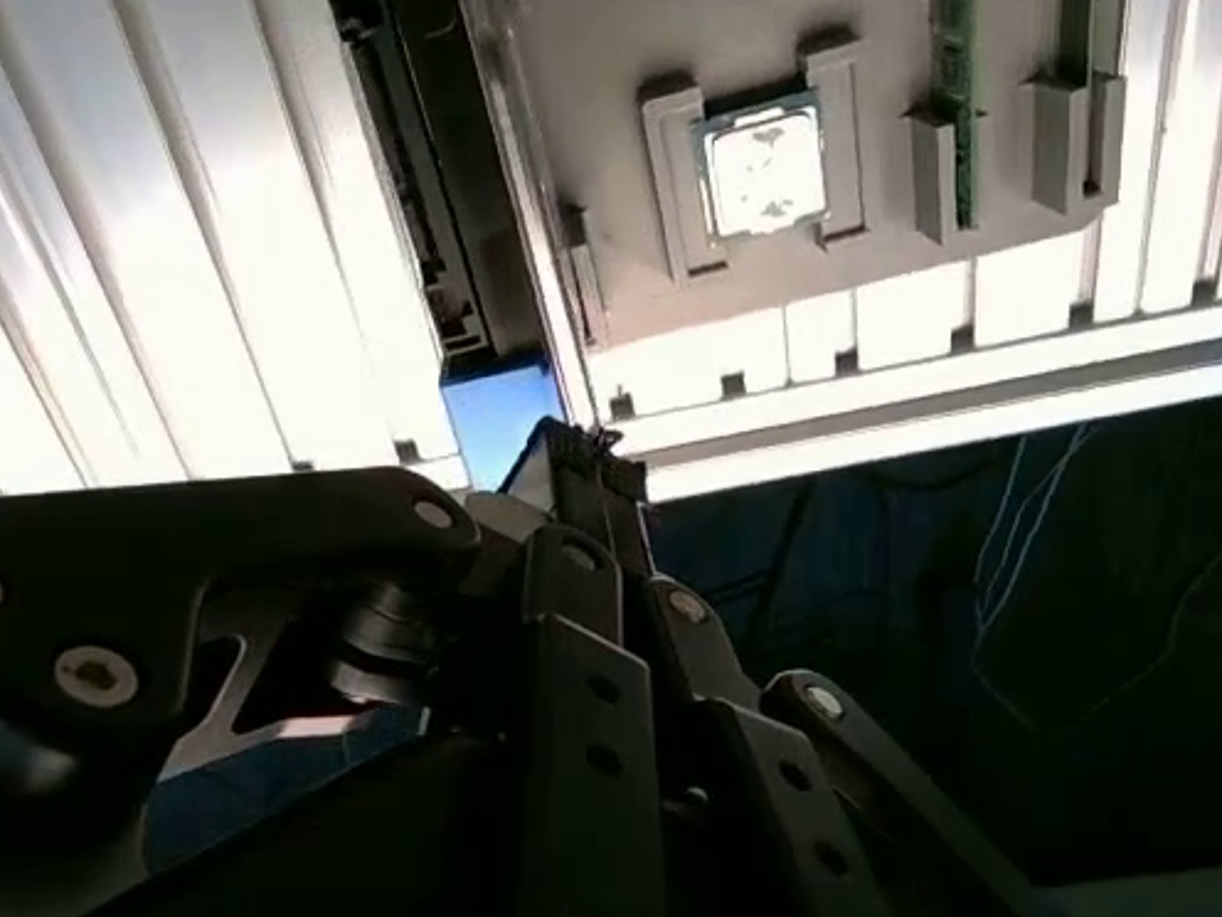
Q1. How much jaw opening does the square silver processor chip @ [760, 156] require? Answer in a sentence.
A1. A gripper closing on the square silver processor chip @ [760, 156] needs an opening of about 3.5 cm.

